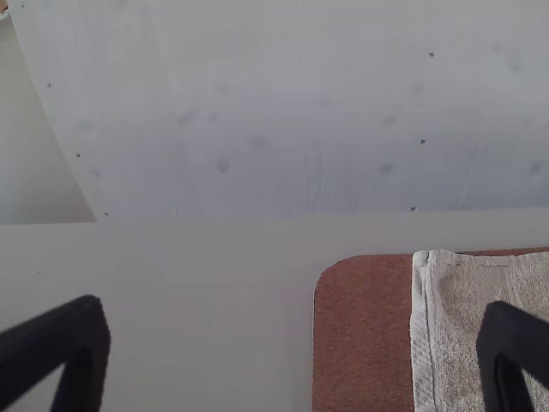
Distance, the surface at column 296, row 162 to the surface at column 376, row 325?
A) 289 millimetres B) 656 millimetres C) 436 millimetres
C)
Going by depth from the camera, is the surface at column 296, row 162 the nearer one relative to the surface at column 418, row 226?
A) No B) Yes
A)
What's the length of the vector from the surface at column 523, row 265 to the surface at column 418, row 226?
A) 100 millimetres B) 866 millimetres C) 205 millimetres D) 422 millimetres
A)
